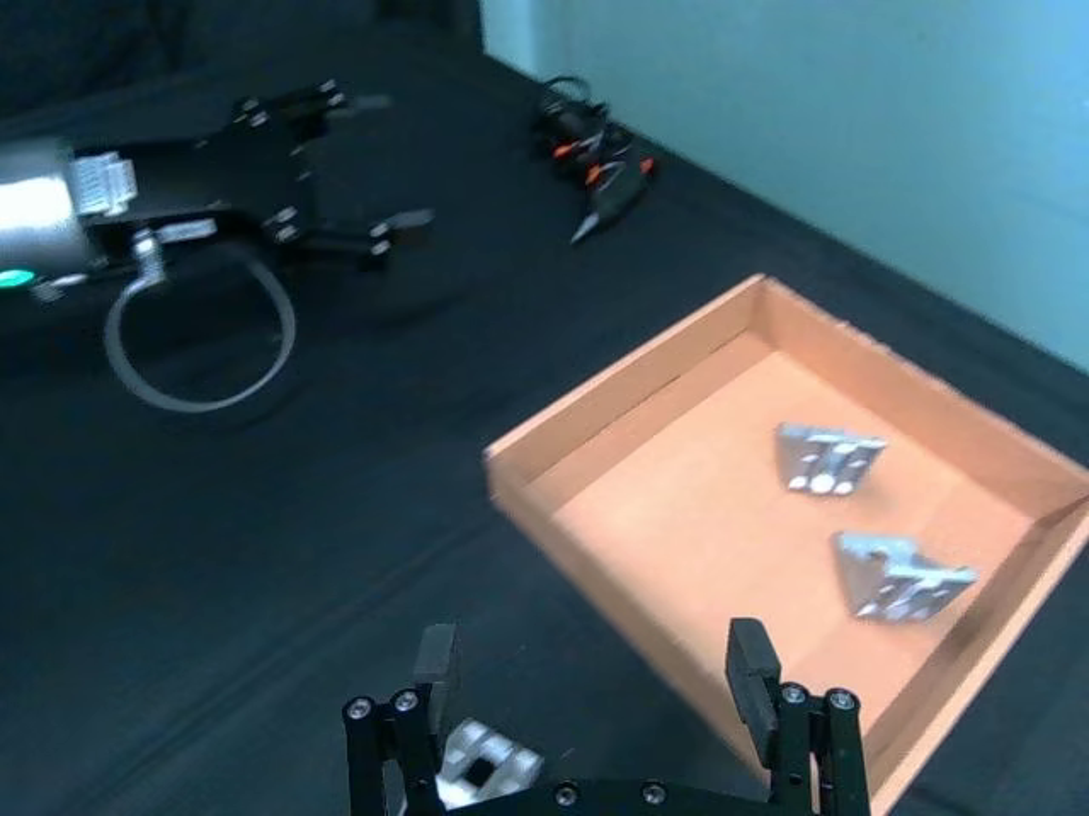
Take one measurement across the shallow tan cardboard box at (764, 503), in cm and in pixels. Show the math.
True size ≈ 20.0 cm
Opposite edges: (593, 378), (991, 669)
Apparent size = √((991 − 593)² + (669 − 378)²) = 493 px
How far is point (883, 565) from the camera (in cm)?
26.6
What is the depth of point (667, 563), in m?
0.311
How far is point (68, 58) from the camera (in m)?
0.658
